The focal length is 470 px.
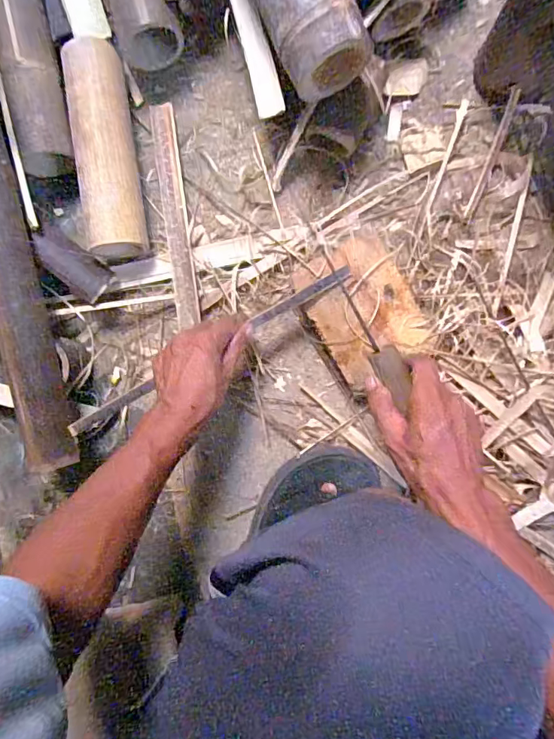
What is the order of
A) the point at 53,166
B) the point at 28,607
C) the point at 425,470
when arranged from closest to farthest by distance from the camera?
the point at 28,607
the point at 425,470
the point at 53,166

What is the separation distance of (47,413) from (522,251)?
57.7 cm

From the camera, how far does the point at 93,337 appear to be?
0.58m

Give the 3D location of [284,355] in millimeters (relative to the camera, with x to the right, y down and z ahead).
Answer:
(9, -18, 589)

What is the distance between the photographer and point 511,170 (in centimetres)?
55.1

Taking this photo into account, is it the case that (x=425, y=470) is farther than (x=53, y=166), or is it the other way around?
(x=53, y=166)

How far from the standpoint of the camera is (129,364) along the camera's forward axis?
1.938 feet

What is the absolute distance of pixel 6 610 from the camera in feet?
0.83

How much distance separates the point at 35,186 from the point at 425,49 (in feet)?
1.59

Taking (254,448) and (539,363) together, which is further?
(254,448)

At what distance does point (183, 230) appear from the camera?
0.56 metres

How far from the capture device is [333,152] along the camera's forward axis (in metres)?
0.55

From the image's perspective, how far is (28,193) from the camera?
0.52m

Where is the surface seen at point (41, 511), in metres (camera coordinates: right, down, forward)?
(-0.305, 0.184, 0.591)

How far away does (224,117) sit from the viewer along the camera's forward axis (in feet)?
1.91

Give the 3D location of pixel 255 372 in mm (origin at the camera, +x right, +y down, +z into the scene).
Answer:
(-27, 4, 571)

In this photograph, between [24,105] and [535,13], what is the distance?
543mm

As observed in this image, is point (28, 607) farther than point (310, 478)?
No

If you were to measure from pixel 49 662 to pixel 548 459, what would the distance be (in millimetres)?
510

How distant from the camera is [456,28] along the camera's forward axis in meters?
0.56

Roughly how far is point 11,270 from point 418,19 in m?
0.53

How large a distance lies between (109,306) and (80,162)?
167 millimetres

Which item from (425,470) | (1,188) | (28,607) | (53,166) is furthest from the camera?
(53,166)
